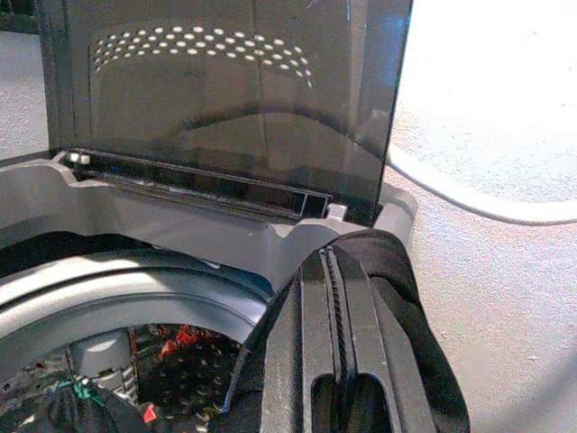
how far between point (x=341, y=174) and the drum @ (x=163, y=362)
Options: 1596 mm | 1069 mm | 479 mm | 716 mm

479 mm

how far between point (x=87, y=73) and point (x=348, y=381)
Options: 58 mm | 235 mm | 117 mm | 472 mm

472 mm

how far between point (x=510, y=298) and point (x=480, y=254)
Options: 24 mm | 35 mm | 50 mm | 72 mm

72 mm

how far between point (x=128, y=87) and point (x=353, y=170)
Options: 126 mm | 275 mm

275 mm

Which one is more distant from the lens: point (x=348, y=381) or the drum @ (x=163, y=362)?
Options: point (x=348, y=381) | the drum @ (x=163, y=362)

the drum @ (x=163, y=362)

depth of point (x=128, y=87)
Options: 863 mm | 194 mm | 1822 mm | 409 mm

409 mm

